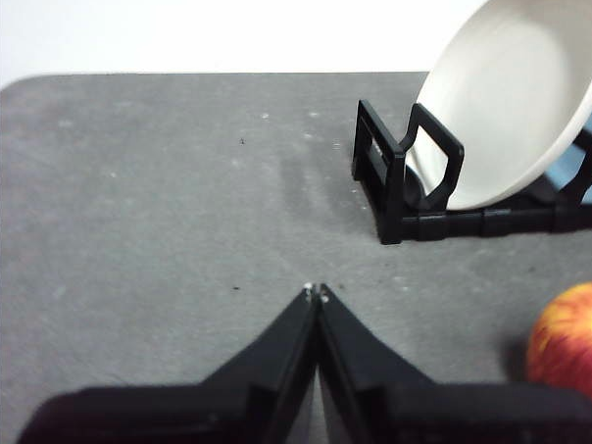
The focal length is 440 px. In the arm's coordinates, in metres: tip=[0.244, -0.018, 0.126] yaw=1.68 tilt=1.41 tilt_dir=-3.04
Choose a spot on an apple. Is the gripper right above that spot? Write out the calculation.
Apple: pixel (575, 343)
Spot straight below the gripper: below the picture
Gap right in the picture ≈ 0.118 m
Gap up in the picture ≈ 0.051 m
Picture right, in the arm's axes = (cos(yaw), sin(yaw)) = (cos(1.68), sin(1.68)) = (-0.109, 0.994)
Picture up, in the arm's axes = (-sin(yaw), cos(yaw)) = (-0.994, -0.109)
Move = gap right * picture right + gap up * picture up = 0.118 * (-0.109, 0.994) + 0.051 * (-0.994, -0.109) = (-0.064, 0.112) m
New position = tip + move = (0.244, -0.018) + (-0.064, 0.112) = (0.180, 0.094) m
Length of the move = sqrt((-0.064)^2 + 0.112^2) = 0.129 m
Lined up (within 0.02 m)? 0.129 >= 0.02, so no
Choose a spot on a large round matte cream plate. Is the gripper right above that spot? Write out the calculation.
Large round matte cream plate: pixel (515, 85)
Spot straight below the gripper: below the picture
Gap right in the picture ≈ 0.167 m
Gap up in the picture ≈ 0.286 m
Picture right, in the arm's axes = (cos(yaw), sin(yaw)) = (cos(1.68), sin(1.68)) = (-0.109, 0.994)
Picture up, in the arm's axes = (-sin(yaw), cos(yaw)) = (-0.994, -0.109)
Move = gap right * picture right + gap up * picture up = 0.167 * (-0.109, 0.994) + 0.286 * (-0.994, -0.109) = (-0.302, 0.135) m
New position = tip + move = (0.244, -0.018) + (-0.302, 0.135) = (-0.058, 0.117) m
Length of the move = sqrt((-0.302)^2 + 0.135^2) = 0.331 m
Lined up (within 0.02 m)? 0.331 >= 0.02, so no
